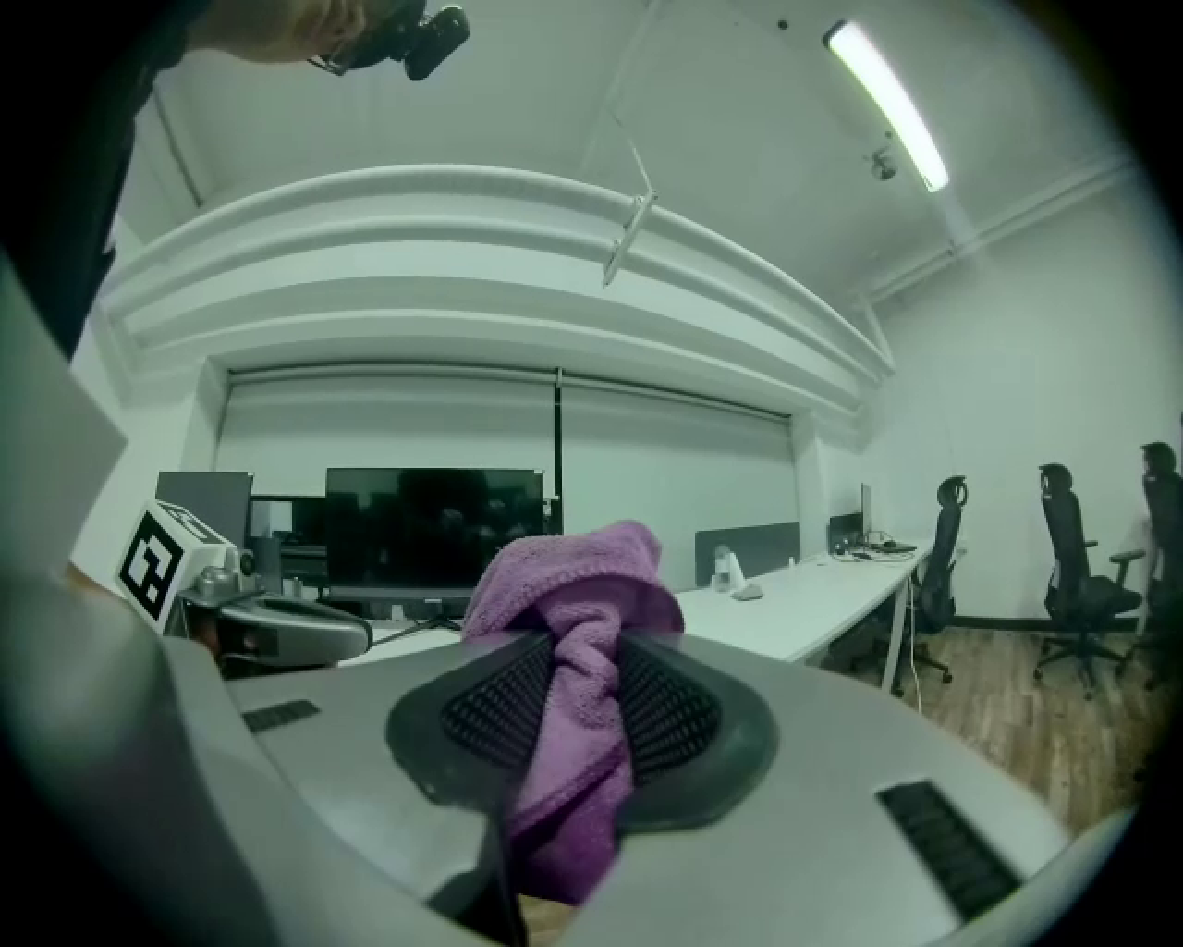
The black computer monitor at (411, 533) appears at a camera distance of 65.5 cm.
